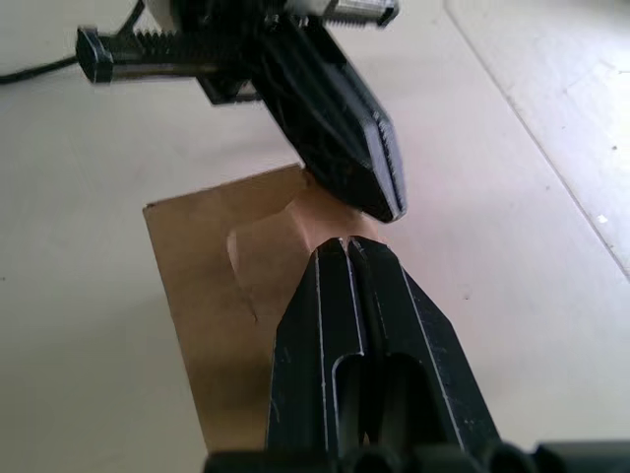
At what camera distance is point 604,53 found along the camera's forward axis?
0.999ft

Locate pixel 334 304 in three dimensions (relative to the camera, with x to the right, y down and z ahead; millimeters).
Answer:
(3, 12, 69)

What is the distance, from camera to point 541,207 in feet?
0.73

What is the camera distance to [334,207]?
12.7cm

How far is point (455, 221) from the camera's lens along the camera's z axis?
21.0cm

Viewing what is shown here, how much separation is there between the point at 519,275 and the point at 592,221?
6.9 centimetres

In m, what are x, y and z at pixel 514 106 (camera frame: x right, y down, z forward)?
(0.137, -0.090, 0.263)

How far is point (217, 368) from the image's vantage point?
104mm

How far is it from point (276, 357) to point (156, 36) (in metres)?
0.10

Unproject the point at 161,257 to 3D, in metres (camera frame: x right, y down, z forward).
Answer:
(-0.046, 0.006, 0.113)

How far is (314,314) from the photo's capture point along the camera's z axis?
6.8cm

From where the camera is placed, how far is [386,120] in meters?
0.12

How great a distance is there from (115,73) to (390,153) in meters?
0.08

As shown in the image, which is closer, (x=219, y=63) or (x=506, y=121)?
(x=219, y=63)

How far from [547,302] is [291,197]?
0.491ft

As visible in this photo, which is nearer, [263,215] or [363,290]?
[363,290]

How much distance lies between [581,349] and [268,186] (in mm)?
168

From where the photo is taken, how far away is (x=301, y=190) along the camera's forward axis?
4.92 inches

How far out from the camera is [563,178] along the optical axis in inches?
9.38

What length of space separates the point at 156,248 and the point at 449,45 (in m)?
0.26

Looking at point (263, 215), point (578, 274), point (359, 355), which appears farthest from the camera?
point (578, 274)

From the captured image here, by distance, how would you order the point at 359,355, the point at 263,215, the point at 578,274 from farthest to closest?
the point at 578,274
the point at 263,215
the point at 359,355

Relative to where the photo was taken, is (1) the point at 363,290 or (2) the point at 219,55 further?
(2) the point at 219,55
